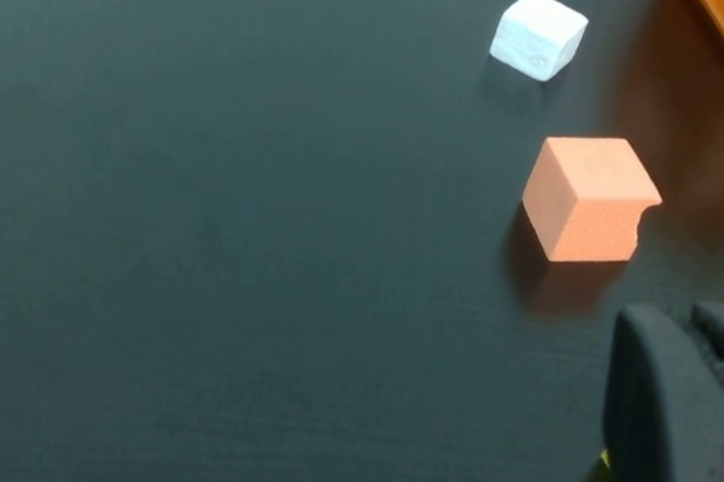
- How much jaw opening does the white cube at (540, 33) require?
- Best guess: 4.5 centimeters.
- What's the orange cube at (590, 189)'s width?
- I'd estimate 5.6 centimeters.
- Distance between the white cube at (540, 33) and the orange cube at (590, 189) please
- Just about 13.3 centimeters.
